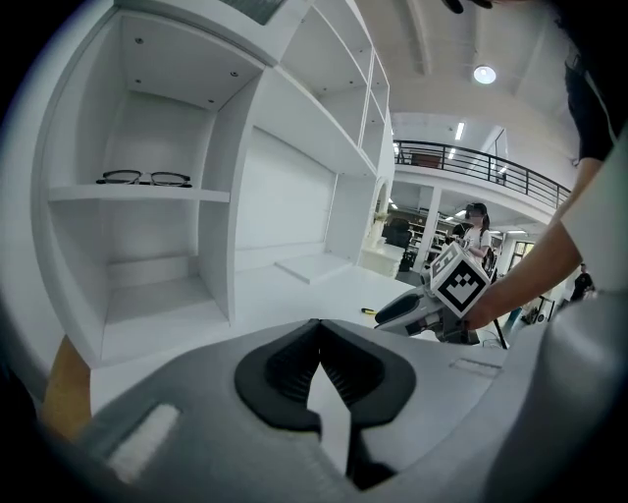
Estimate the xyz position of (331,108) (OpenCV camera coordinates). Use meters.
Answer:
(0.061, -0.603, 0.507)

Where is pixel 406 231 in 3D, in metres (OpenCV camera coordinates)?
(1.628, -0.278, 2.452)

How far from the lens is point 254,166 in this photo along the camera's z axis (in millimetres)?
449

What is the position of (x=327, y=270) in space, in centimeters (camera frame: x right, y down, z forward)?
(4.5, 10.6, 64.7)

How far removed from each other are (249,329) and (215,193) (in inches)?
10.34

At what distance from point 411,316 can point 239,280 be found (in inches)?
18.42

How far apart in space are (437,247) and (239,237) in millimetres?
4930

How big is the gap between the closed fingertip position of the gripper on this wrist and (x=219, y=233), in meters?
0.24

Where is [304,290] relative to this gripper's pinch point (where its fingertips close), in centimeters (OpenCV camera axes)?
(-4.9, 9.0, 36.3)

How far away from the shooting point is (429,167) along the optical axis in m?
3.30

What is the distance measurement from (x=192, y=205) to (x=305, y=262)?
19.68 inches

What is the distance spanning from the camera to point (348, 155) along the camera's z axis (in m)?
0.54

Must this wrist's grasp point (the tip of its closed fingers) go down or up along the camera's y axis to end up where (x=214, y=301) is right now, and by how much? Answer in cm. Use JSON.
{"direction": "down", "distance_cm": 7.8}

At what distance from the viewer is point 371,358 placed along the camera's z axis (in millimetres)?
60

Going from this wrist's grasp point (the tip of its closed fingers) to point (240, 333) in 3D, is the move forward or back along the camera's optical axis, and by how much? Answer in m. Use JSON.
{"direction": "forward", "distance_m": 0.141}

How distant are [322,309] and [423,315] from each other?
26.1cm

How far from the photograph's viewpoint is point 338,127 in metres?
0.35

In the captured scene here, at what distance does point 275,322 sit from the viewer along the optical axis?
1.004ft

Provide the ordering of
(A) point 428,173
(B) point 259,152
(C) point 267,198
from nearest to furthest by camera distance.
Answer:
(B) point 259,152
(C) point 267,198
(A) point 428,173

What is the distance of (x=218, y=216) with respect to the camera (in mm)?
241

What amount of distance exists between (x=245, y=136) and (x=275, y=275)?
44.6 centimetres

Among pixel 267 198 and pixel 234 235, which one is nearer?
pixel 234 235

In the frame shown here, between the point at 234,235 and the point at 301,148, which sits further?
the point at 301,148

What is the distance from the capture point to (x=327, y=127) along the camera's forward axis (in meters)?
0.36

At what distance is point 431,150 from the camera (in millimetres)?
3180

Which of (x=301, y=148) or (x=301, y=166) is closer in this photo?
(x=301, y=148)

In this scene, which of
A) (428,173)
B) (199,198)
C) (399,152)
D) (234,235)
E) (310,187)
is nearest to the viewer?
(199,198)
